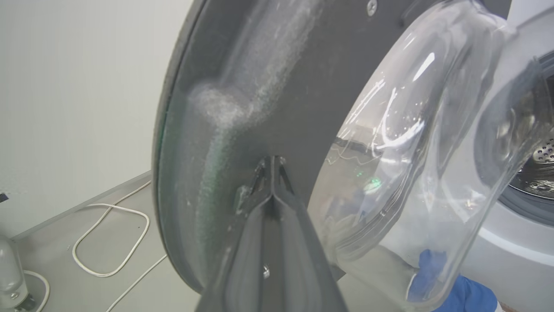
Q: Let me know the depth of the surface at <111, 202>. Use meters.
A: It's about 0.72 m away.
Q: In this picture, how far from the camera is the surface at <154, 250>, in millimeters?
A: Roughly 622 mm from the viewpoint.
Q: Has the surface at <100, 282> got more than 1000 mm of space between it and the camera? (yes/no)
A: No
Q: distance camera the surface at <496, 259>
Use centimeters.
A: Somewhere near 43 cm.
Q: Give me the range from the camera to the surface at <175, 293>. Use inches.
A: Maybe 21 in.
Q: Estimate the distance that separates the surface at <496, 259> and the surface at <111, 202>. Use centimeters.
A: About 108 cm.
